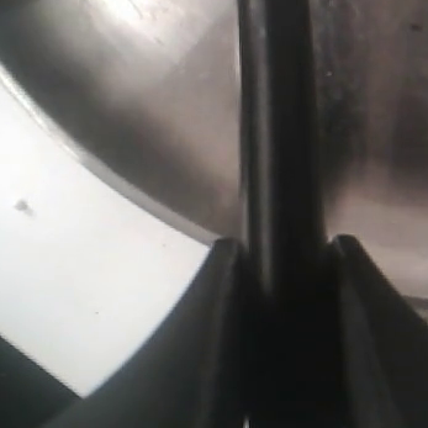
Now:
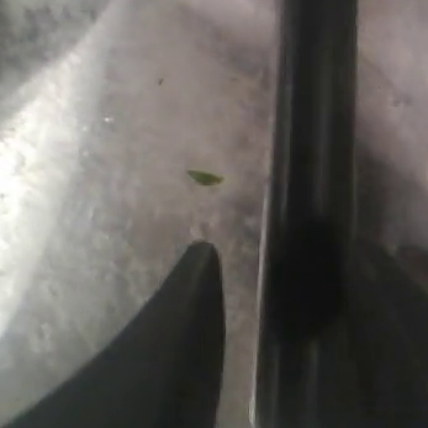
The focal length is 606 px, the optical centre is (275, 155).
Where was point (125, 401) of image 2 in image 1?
on the gripper
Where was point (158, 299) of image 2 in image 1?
on the gripper
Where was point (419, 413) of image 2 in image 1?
on the gripper
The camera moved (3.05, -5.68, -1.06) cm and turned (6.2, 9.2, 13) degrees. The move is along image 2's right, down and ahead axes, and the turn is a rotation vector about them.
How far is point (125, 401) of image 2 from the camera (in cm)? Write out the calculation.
In image 1: it moves with the camera, so can't triangulate
Estimated depth ≈ 7.4 cm
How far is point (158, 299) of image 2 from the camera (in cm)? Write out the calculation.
In image 1: it moves with the camera, so can't triangulate
Estimated depth ≈ 10.4 cm
